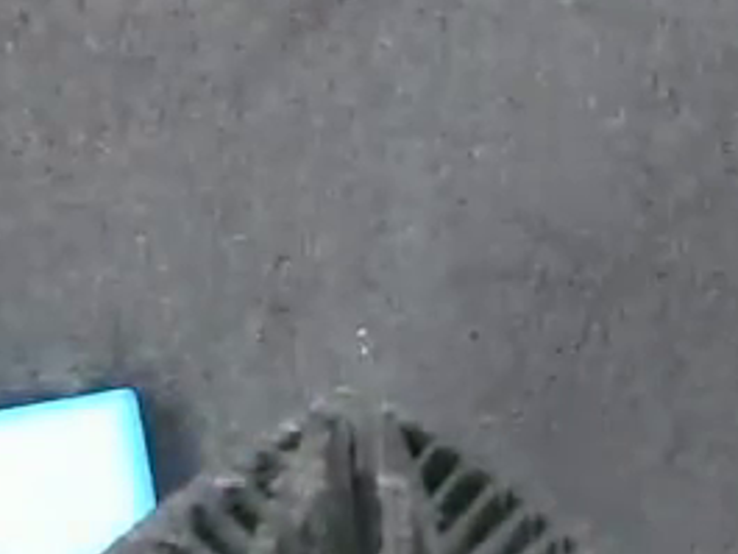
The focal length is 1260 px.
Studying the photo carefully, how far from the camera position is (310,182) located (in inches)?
6.26

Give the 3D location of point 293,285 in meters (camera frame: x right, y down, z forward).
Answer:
(-0.009, 0.001, 0.159)

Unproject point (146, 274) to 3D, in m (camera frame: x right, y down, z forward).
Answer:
(-0.027, 0.000, 0.159)

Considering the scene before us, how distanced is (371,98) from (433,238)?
0.019m

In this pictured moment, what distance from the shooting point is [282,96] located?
15.9cm

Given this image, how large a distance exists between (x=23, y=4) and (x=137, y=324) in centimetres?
4.1

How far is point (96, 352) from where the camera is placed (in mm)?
158

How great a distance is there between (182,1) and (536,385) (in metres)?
0.065

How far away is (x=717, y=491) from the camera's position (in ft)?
0.528

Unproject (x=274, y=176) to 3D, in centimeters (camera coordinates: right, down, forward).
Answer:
(-1.2, -1.3, 15.9)

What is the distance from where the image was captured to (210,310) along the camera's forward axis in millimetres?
159

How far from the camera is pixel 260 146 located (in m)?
0.159

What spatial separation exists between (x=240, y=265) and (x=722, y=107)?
0.212 ft

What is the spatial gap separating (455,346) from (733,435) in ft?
0.125

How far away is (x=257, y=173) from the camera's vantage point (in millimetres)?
159

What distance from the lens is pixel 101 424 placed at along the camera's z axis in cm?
15.3

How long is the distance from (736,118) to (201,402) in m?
0.077

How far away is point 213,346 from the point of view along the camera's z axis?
159 mm
